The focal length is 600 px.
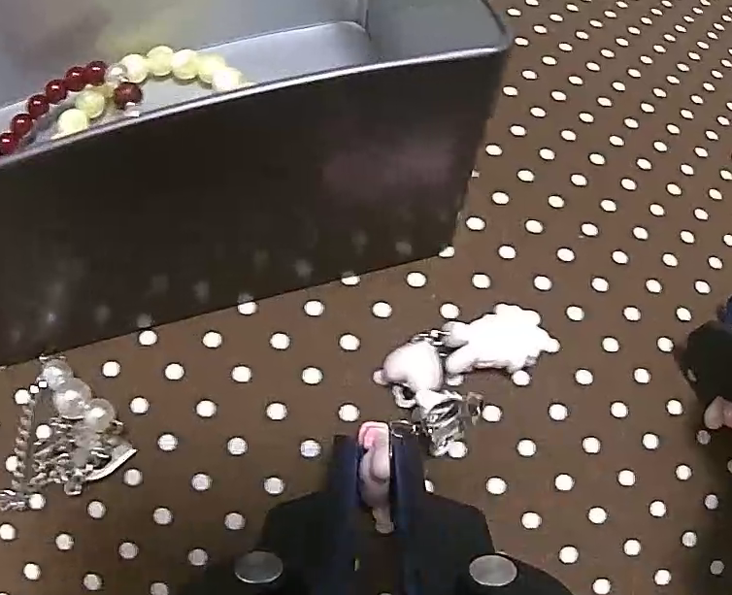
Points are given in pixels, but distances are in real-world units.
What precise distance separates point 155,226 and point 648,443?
4.83 inches

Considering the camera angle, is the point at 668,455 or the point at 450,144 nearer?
the point at 450,144

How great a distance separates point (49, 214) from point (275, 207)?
0.043 m

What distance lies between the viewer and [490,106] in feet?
0.348

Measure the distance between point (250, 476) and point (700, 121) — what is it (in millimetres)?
184

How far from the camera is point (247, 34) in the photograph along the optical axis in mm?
180

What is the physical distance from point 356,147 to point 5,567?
0.124m

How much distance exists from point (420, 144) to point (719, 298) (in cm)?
10.5

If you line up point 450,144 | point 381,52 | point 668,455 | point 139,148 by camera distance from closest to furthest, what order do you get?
point 139,148, point 450,144, point 668,455, point 381,52

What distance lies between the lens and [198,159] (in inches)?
3.73

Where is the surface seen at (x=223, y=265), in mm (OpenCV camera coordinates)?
(-31, -7, 127)

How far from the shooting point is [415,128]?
10.5 centimetres

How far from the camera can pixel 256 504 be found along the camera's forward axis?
0.125 meters

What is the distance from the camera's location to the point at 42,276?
4.25 inches

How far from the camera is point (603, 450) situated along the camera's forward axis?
0.132 m

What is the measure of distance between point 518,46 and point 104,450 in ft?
0.587

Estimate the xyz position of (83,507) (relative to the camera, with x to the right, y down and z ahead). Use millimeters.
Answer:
(-65, 48, 122)

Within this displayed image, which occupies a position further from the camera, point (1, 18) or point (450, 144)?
point (1, 18)

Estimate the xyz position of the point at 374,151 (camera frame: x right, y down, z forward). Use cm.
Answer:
(0.1, -2.7, 10.8)

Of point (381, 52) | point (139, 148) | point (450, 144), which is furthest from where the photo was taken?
point (381, 52)

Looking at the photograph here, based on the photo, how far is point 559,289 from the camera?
5.93 inches

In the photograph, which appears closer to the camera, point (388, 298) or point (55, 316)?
point (55, 316)

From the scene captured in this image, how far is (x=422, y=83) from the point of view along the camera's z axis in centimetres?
9.4
